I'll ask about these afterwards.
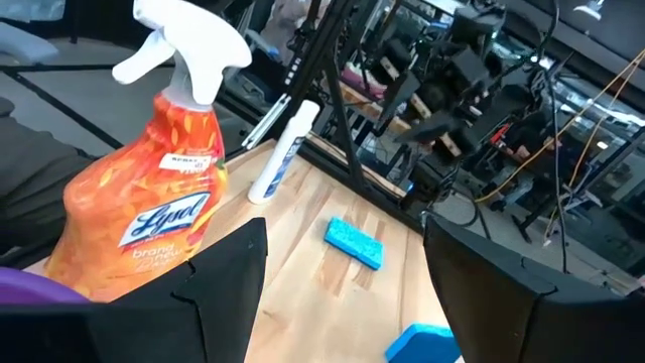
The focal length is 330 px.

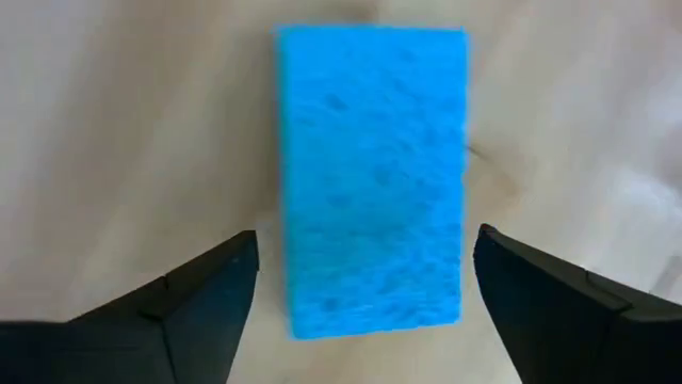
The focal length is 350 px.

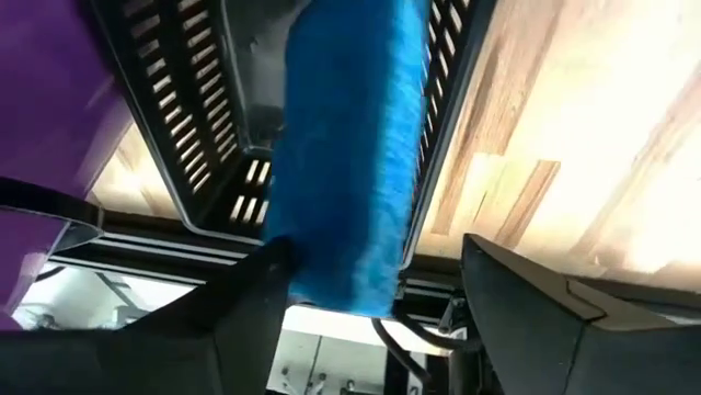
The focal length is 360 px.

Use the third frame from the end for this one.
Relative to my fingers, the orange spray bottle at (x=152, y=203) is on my left.
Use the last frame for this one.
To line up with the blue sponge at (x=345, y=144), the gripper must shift left.
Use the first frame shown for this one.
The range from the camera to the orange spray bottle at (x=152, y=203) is 25 cm.
